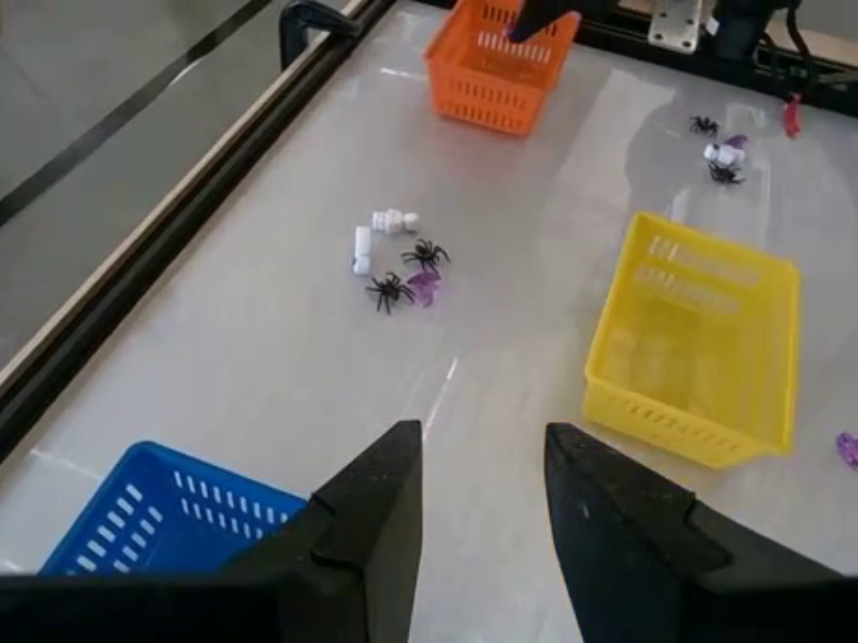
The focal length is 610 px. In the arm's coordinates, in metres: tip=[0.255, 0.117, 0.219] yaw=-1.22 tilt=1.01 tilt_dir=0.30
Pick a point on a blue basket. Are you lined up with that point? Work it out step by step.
Blue basket: at (174, 514)
Spot straight below the gripper: below the image
Gap right in the image ~ -0.128 m
Gap up in the image ~ 0.069 m
Image right, in the arm's axes = (cos(yaw), sin(yaw)) = (cos(-1.22), sin(-1.22)) = (0.344, -0.939)
Image up, in the arm's axes = (-sin(yaw), cos(yaw)) = (0.939, 0.344)
Move = gap right * image right + gap up * image up = -0.128 * (0.344, -0.939) + 0.069 * (0.939, 0.344) = (0.021, 0.144) m
New position = tip + move = (0.255, 0.117) + (0.021, 0.144) = (0.276, 0.261) m
Distance to move = sqrt(0.021**2 + 0.144**2) = 0.146 m
Lined up (within 0.02 m)? 0.146 >= 0.02, so no
